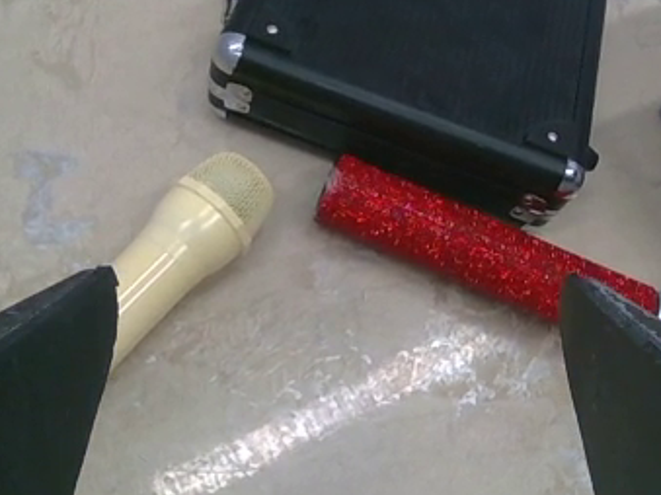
- How far away is the cream microphone at <207, 219> from the hand's fingertips (cm)?
- 21.4 cm
- lateral delta fingertips to the black case at <416, 10>
Give it in cm.
- 3.1 cm to the right
- Forward gap along the gripper's pointing direction between gripper tips and the black case at <416, 10> (cm)?
- 27.0 cm
- what sideways move puts the gripper in line with the red glitter microphone at <373, 205> (cm)?
- 0.6 cm to the right
- Going 20 cm along the direction the fingers point: short of the red glitter microphone at <373, 205> still? True or false?
- false
